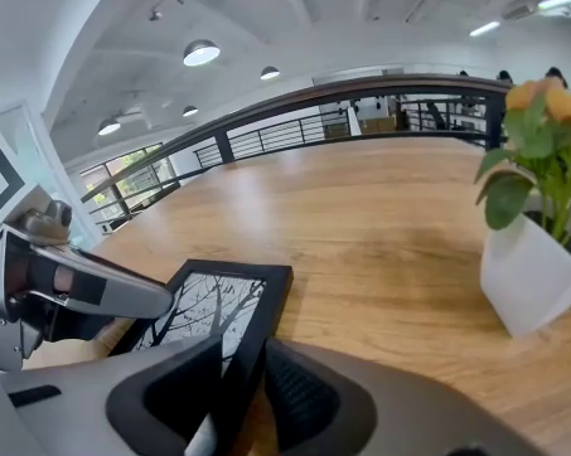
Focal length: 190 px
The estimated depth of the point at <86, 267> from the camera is 7.4 cm.
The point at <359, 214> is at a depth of 23.0 cm.
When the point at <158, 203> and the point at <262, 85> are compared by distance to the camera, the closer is the point at <158, 203>.
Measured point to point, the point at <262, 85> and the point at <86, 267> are 629.2 cm apart.
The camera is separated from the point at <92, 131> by 264.2 cm.
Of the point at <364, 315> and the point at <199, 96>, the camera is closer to the point at <364, 315>.
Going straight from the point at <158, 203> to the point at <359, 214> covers 57.6 cm.
